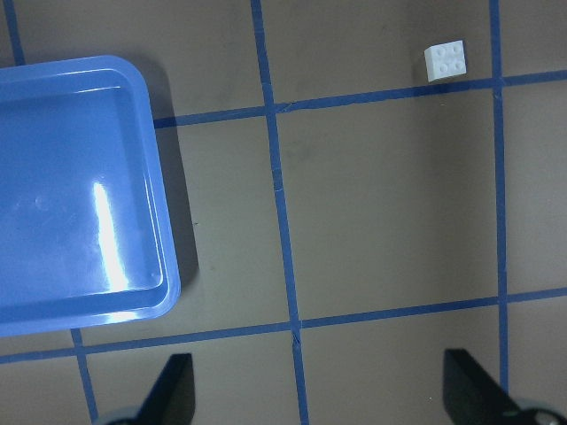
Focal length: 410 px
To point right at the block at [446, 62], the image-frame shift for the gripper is up.
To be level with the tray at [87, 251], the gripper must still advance 28.6 centimeters.
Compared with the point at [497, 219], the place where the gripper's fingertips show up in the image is lower.
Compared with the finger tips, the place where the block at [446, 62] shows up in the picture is higher.
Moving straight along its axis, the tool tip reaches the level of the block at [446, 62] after 26.6 centimeters.
